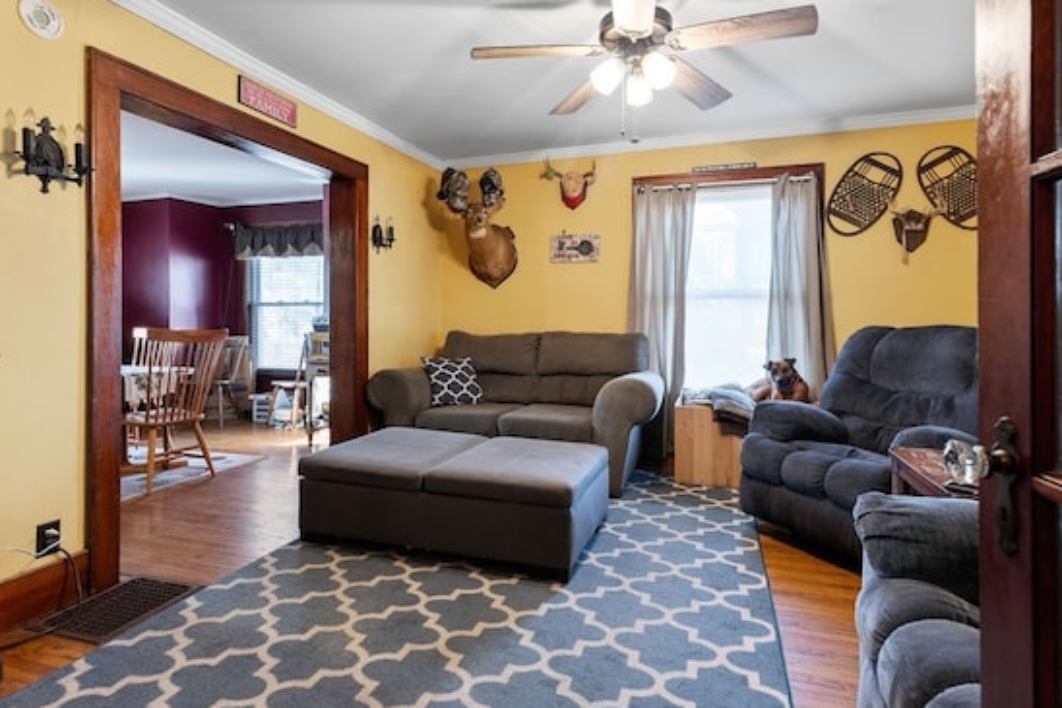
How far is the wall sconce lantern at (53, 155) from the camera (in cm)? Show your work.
Endpoints: (15, 154), (90, 154)
Physical span ≈ 26.7 cm
Span in pixels = 90 − 15 = 75 px
Focal length ≈ 590 px
Distance = focal length × physical span ÷ span in pixels = 590 × 26.7 ÷ 75 = 210.0 cm
